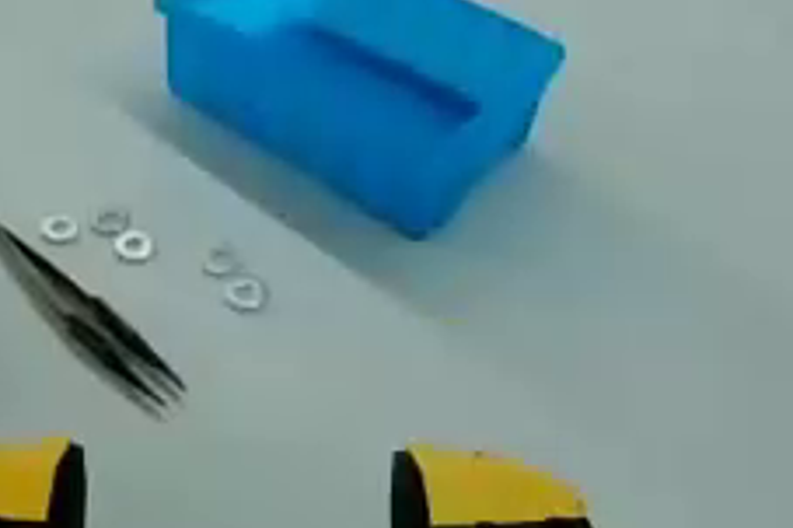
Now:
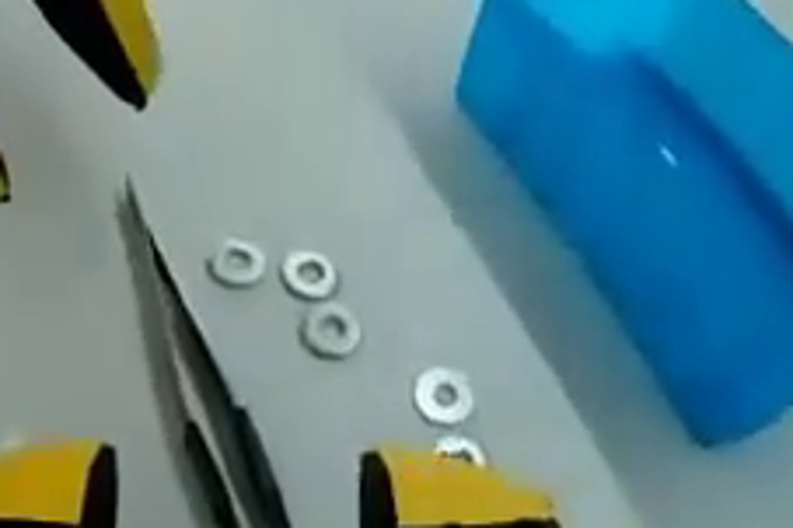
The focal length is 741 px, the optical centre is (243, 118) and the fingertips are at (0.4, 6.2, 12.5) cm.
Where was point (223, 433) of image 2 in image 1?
[88, 314]
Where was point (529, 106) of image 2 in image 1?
[216, 78]
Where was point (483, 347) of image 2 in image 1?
[235, 225]
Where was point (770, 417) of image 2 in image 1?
[453, 206]
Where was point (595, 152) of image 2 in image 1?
[274, 91]
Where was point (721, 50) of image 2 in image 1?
out of view
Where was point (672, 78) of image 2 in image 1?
[324, 26]
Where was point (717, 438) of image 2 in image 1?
[424, 231]
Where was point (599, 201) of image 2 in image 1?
[286, 120]
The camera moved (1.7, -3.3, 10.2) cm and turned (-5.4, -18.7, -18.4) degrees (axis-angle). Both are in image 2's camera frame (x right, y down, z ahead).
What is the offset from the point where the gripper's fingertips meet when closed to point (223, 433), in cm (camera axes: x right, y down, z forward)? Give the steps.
Same point in image 1: (88, 314)
Lens distortion: noticeable, but triangulation still works here
Without the rotation = (88, 314) rotated by (5.4, 18.7, 18.4) degrees = (288, 219)
Disparity in y = 219 - 433 = -214 px
Pixels from centre = 219 - 118 = 101 px
Depth = (focal length * move down - pixels from centre * move ahead) / disparity = (741 * (-3.3) - 101 * 10.2) / (-214) = (-2445.3 - 1030.2) / (-214) = -3475.5 / (-214) = 16.2 cm
Right of the camera ≈ -0.5 cm
Down from the camera ≈ 7.4 cm
Offset = (right, down, depth) - fingertips = (-0.5, 7.4, 16.2) - (0.4, 6.2, 12.5) = (-0.9, 1.2, 3.7) cm
Between the fingers? no
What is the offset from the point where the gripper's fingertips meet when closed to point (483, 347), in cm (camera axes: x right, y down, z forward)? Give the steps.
Same point in image 1: (235, 225)
Lens distortion: too large to triangulate
Depth by eye ≈ 18.4 cm
Right of the camera ≈ 6.4 cm
Down from the camera ≈ 6.1 cm
Offset = (right, down, depth) - fingertips = (6.4, 6.1, 18.4) - (0.4, 6.2, 12.5) = (6.0, -0.1, 5.9) cm
Between the fingers? no
